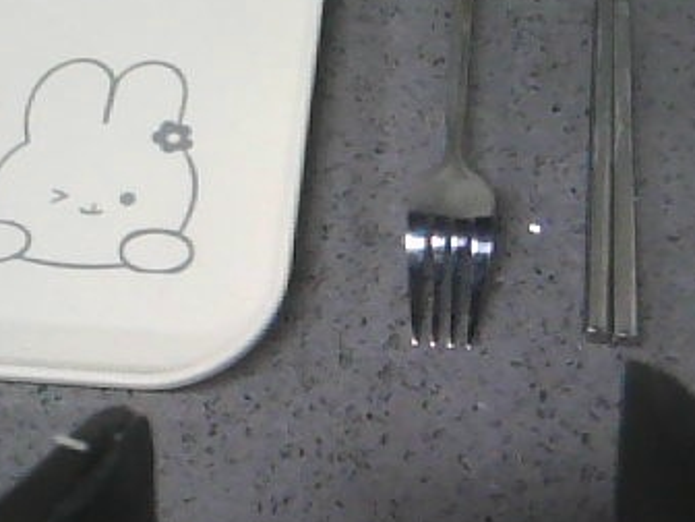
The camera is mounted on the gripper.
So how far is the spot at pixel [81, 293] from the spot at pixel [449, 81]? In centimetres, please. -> Roughly 12.4 cm.
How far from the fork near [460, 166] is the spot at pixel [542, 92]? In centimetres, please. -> Around 3.7 cm, point to point.
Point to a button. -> I don't see any button in this image.
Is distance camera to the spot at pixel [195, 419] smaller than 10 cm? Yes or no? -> No
